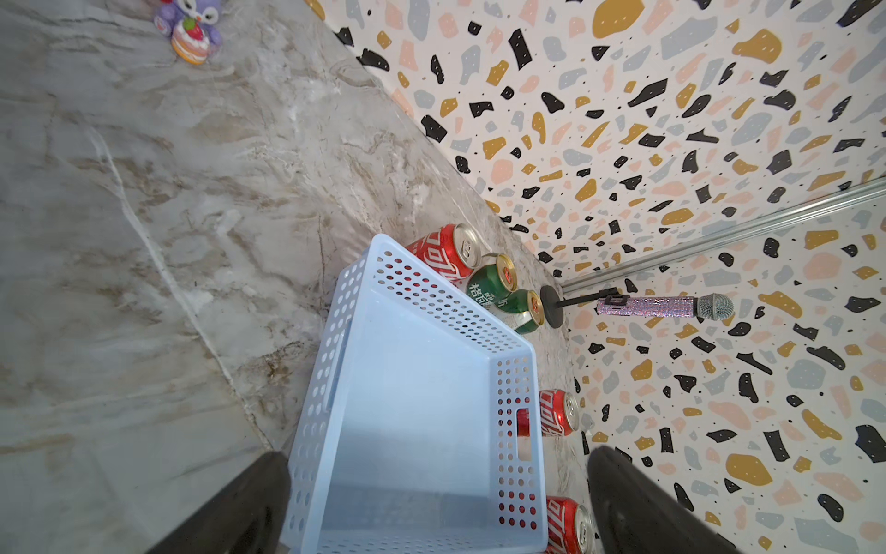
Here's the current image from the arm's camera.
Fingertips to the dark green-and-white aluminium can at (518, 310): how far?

37.4 cm

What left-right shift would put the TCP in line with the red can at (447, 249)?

1.2 cm right

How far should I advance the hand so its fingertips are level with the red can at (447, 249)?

26.2 cm

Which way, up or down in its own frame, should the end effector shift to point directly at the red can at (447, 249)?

down

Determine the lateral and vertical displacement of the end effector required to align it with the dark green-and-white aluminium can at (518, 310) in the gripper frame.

11.8 cm right, 14.2 cm down

